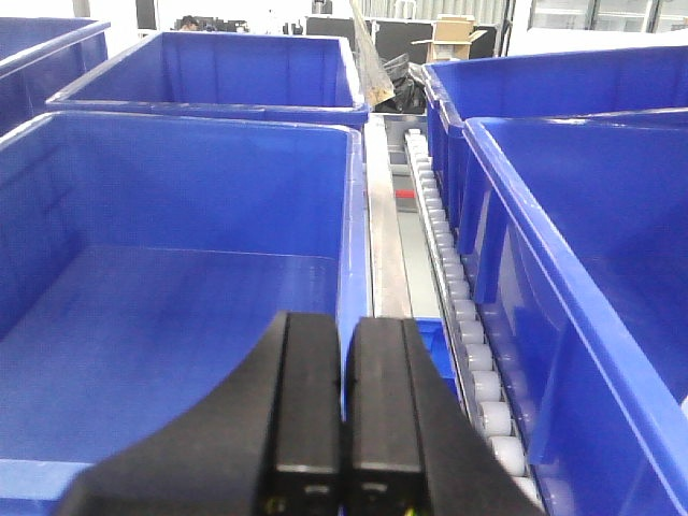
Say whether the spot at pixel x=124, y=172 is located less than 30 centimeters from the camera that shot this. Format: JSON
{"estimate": false}
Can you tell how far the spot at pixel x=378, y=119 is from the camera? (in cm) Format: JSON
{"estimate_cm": 107}
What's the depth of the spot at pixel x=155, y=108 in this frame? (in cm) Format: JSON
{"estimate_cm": 58}
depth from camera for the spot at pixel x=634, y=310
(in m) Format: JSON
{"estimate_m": 0.57}
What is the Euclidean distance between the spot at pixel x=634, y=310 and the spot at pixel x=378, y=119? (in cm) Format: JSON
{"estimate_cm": 63}
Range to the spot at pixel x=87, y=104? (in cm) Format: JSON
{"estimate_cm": 58}
